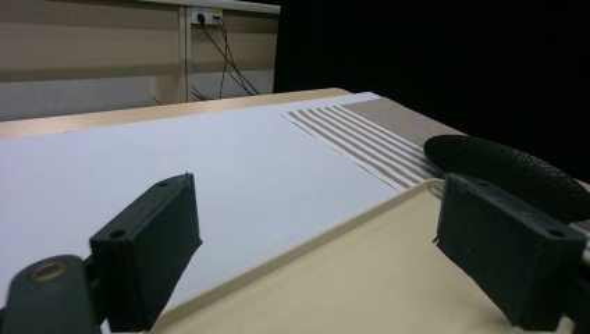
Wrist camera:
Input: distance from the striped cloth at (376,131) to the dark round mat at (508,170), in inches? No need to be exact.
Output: 8 inches
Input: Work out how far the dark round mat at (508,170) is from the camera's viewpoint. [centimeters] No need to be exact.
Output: 45 centimeters
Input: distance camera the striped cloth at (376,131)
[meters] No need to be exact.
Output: 0.52 meters
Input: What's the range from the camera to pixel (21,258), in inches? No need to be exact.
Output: 8 inches
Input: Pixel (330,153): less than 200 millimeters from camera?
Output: nope
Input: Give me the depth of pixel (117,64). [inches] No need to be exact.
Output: 48 inches
